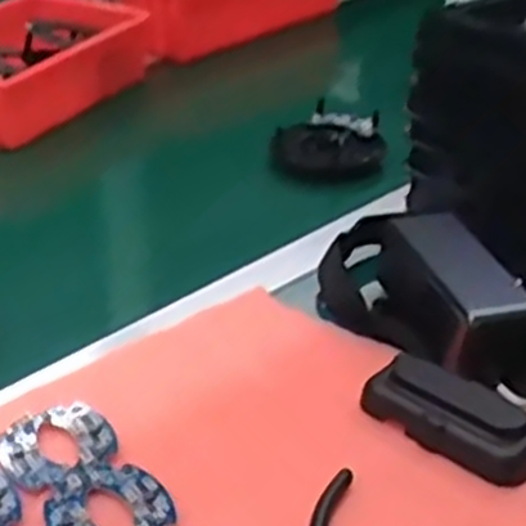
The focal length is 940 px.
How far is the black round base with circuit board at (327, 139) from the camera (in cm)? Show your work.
Opposite edges: (269, 143), (385, 143)
True size: about 11.0 cm
Apparent size = 385 - 269 = 116 px
Distance = focal length * true size / apparent size = 940 * 11.0 / 116 = 89.1 cm
